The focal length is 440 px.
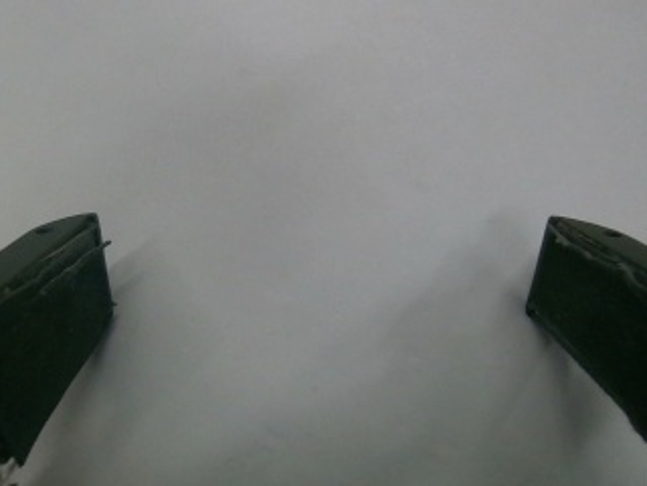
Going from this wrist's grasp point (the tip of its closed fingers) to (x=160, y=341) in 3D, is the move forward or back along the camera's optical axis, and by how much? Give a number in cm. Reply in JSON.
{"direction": "back", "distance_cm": 2.1}

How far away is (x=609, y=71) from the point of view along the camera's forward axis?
5.23 inches

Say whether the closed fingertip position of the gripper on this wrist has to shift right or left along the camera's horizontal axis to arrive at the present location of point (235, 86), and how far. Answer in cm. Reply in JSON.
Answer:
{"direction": "left", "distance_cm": 2.6}

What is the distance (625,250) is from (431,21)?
0.302 feet

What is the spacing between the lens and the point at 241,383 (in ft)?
0.293

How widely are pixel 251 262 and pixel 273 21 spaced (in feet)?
0.253

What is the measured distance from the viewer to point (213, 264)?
3.90 inches

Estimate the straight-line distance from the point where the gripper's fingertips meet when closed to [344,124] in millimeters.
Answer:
34

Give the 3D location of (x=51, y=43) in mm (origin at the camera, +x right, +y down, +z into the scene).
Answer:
(-79, -58, 121)

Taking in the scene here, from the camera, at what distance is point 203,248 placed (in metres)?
0.100

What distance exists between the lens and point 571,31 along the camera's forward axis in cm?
13.6

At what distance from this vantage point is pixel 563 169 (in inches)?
4.57

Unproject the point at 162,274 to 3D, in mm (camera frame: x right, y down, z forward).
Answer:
(-37, 7, 97)

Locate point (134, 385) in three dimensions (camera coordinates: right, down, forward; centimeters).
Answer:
(-3.9, 2.9, 8.7)

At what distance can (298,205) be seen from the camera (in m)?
0.107

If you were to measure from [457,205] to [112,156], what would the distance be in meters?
0.087

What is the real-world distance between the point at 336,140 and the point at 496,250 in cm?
4.8

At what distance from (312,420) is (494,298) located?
48 mm

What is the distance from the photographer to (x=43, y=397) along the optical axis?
2.53 inches

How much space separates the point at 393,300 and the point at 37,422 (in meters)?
0.070

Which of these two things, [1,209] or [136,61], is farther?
[136,61]

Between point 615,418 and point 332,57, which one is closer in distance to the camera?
point 615,418

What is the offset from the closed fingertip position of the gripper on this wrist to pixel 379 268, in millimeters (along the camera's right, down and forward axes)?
(11, 4, -10)

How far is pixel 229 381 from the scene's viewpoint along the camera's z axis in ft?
0.293

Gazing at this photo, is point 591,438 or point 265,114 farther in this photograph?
point 265,114
